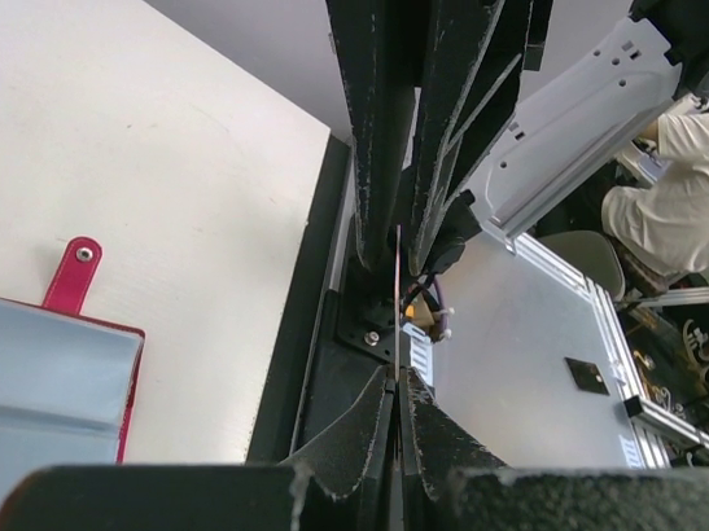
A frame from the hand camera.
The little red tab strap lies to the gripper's left.
